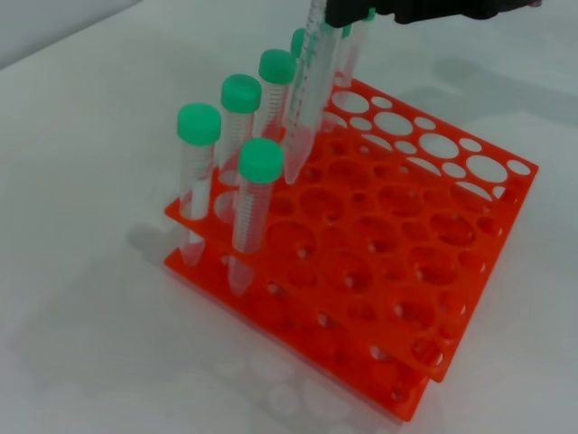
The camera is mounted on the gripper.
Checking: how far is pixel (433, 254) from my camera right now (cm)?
31.9 centimetres
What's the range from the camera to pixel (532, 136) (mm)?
499 millimetres
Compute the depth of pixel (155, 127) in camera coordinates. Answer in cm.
41.9 centimetres
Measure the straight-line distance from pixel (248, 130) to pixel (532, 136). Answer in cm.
31.8 centimetres
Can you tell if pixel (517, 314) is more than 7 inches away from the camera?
yes
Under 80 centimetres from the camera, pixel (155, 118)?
yes
